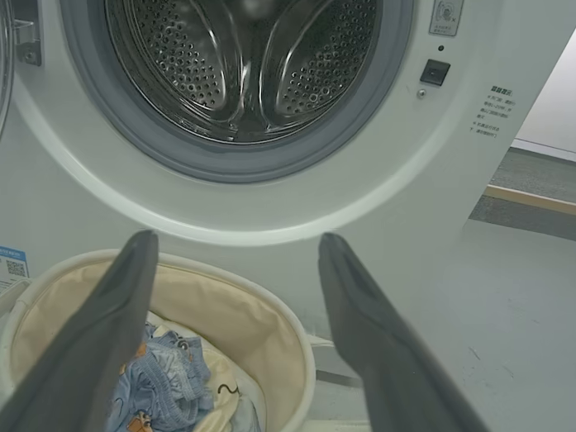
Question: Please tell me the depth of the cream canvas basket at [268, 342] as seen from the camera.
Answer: 488 millimetres

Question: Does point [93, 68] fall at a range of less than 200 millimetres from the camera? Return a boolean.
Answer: false

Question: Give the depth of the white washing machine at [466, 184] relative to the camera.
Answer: 438 millimetres

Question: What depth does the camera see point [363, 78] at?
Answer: 399 millimetres

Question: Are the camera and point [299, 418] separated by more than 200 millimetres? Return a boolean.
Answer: true

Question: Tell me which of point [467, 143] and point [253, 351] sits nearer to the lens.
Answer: point [467, 143]

